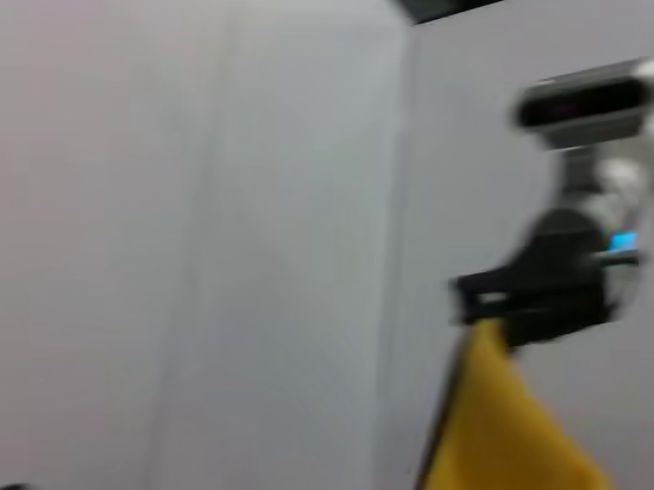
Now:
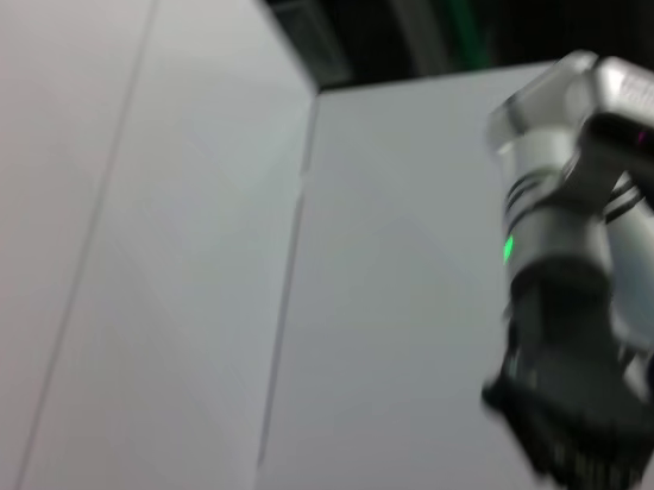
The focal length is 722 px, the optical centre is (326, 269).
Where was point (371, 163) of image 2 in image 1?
[470, 89]
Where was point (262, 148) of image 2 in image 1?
[358, 87]
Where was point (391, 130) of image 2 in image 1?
[489, 52]
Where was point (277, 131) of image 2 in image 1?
[372, 68]
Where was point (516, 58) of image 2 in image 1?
out of view
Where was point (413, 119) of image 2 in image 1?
[510, 38]
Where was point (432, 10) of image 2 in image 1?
out of view
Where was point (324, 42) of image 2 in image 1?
out of view
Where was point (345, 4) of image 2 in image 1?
out of view
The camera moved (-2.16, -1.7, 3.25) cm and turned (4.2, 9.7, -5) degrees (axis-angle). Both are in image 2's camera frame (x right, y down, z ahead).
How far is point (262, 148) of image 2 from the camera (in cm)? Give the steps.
Match in image 1: (358, 87)
Lens distortion: small
Without the rotation = (358, 87) rotated by (-4.2, -9.7, 5) degrees = (249, 140)
Shift in x = 249 - 262 = -13 px
Pixels from centre = 249 - 326 = -77 px
Depth = (focal length * move right - pixels from centre * move ahead) / shift = (722 * (-2.16) - (-77) * 3.25) / (-13) = (-1559.52 - (-250.25)) / (-13) = -1309.27 / (-13) = 100.7 cm
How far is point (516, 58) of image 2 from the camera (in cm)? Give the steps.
Match in image 1: out of view, so can't triangulate
Depth ~ 320.9 cm
